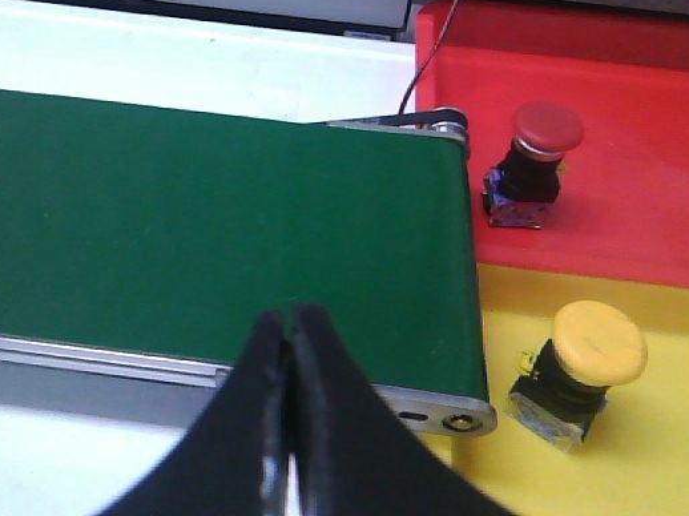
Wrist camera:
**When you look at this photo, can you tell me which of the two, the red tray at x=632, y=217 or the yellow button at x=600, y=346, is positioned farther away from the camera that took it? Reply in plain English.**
Of the red tray at x=632, y=217 and the yellow button at x=600, y=346, the more remote from the camera is the red tray.

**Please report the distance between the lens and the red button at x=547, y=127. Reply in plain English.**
The estimated depth of the red button at x=547, y=127 from the camera is 35.7 centimeters.

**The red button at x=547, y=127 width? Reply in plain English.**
The physical width of the red button at x=547, y=127 comes out to 3.7 centimeters.

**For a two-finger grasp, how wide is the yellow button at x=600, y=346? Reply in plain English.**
Edge to edge, the yellow button at x=600, y=346 spans 3.7 centimeters.

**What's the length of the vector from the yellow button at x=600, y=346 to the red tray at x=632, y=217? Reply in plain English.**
The yellow button at x=600, y=346 and the red tray at x=632, y=217 sit about 17.8 centimeters from each other.

